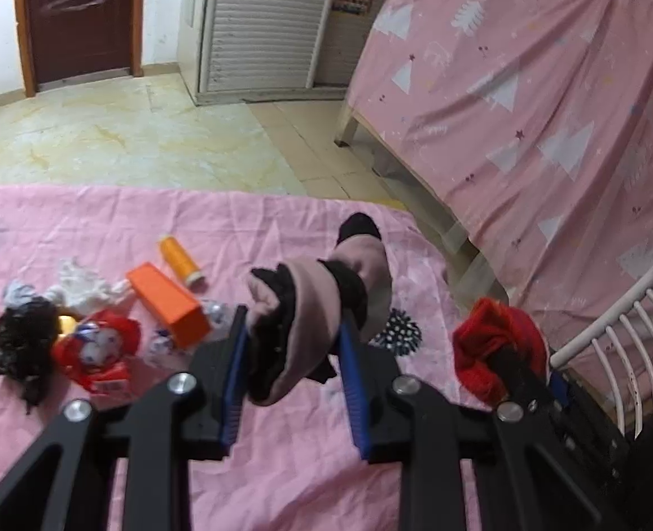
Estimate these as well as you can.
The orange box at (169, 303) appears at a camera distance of 8 in.
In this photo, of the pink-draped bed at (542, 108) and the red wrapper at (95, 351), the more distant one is the pink-draped bed.
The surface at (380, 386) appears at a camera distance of 3 in.
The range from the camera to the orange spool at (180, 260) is 11 in.
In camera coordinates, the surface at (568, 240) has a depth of 39 in.
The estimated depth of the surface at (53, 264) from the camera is 10 in.
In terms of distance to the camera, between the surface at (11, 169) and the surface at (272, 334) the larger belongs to the surface at (11, 169).
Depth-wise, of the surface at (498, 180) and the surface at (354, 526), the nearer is the surface at (354, 526).
